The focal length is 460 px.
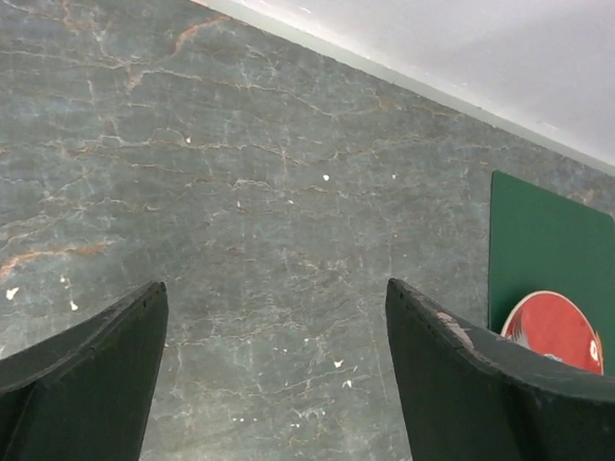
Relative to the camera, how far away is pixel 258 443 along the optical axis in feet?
1.413

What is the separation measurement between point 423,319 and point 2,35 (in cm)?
43.6

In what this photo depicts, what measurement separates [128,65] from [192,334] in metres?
0.262

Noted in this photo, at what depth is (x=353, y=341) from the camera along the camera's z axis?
0.502m

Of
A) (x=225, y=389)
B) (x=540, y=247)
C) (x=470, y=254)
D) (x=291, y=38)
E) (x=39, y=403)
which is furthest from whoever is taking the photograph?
(x=540, y=247)

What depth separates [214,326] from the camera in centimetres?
42.8

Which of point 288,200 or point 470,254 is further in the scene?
point 470,254

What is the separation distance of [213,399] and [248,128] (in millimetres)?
272

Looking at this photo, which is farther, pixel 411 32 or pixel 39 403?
pixel 411 32

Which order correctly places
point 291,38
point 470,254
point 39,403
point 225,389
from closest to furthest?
point 39,403, point 225,389, point 291,38, point 470,254

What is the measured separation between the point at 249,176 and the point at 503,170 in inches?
15.57

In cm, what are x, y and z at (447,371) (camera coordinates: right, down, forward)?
(2.9, 2.9, 9.7)

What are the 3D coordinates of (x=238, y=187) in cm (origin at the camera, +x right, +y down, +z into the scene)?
(-7.1, -4.4, 46.3)

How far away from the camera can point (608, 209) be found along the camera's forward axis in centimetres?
79.3

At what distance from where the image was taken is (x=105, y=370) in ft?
0.306

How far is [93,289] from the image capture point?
381mm

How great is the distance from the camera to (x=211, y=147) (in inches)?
17.94

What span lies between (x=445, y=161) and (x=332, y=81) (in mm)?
190

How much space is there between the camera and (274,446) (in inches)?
17.25

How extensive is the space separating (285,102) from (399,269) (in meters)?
0.234

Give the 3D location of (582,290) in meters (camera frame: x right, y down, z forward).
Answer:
(0.420, 0.093, 0.721)

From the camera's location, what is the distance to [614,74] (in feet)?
1.961

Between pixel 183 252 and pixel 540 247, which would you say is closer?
pixel 183 252
